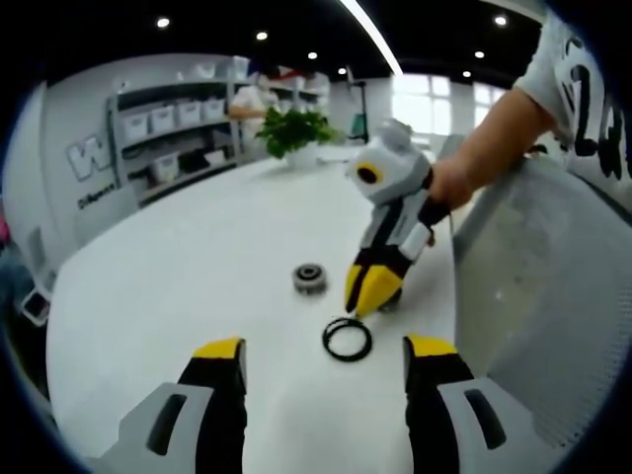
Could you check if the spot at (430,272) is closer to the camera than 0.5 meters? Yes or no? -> Yes
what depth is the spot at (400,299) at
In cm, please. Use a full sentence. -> In this image, the depth of the spot at (400,299) is roughly 22.4 centimeters.
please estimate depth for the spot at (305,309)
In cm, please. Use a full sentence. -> From where the picture was taken, the spot at (305,309) is about 22.3 centimeters away.
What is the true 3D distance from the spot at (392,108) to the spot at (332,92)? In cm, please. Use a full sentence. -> In the real scene, the spot at (392,108) and the spot at (332,92) are separated by 150.6 centimeters, point to point.
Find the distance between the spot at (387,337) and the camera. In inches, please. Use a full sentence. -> Relative to the camera, the spot at (387,337) sits at a depth of 7.2 inches.
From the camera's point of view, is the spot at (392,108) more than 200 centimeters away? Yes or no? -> Yes
